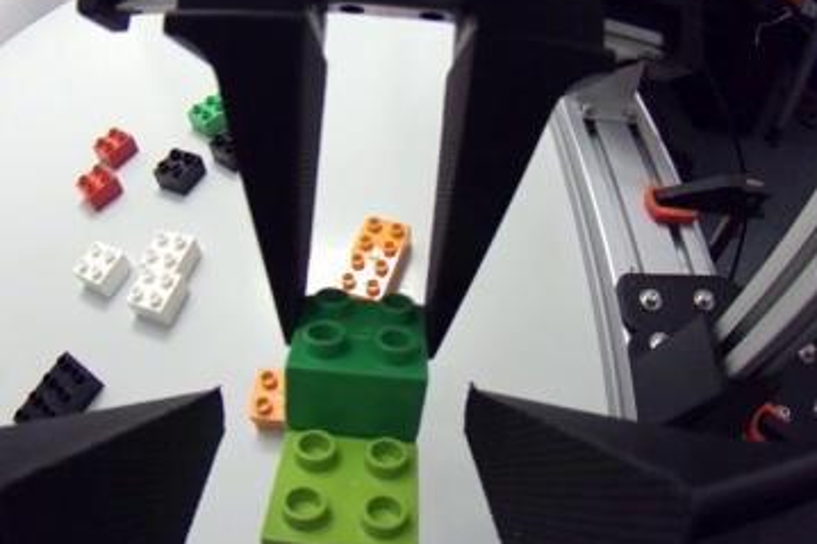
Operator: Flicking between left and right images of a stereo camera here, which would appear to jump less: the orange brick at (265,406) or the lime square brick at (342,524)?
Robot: The orange brick.
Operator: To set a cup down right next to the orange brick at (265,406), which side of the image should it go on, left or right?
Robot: Left.
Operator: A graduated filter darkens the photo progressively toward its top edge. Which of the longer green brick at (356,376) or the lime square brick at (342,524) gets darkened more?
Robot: The longer green brick.
